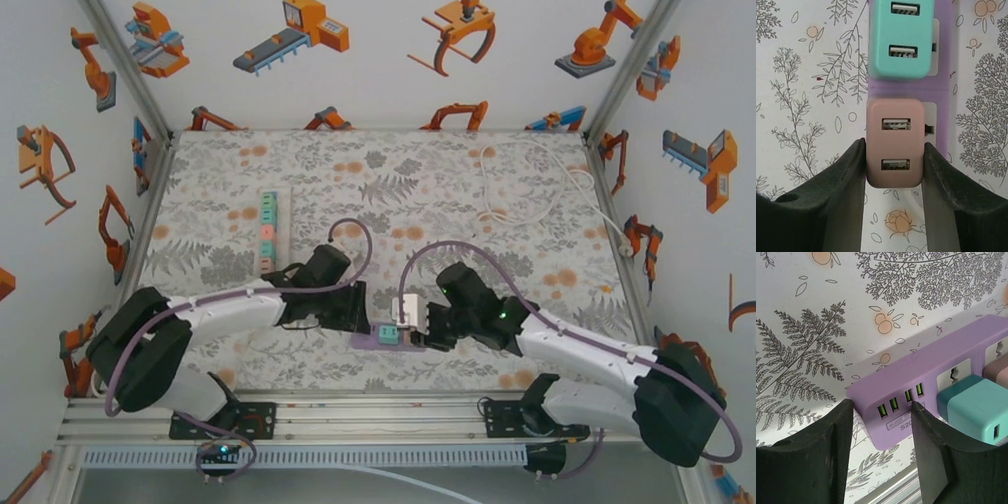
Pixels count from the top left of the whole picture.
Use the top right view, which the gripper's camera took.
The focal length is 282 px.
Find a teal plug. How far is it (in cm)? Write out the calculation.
Position in the image: (900, 31)
Edges: (870, 29), (932, 32)
Apparent size = sqrt((932 - 870)^2 + (32 - 29)^2) = 62 px
Physical size: about 2.7 cm
Depth = focal length * physical size / apparent size = 282 * 2.7 / 62 = 12.3 cm
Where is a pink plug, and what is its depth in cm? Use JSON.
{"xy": [895, 145], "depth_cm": 12.6}
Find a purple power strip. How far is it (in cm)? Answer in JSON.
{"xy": [946, 48], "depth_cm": 16.7}
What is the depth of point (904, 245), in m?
0.207
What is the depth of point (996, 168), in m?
0.210
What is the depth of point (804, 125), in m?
0.191
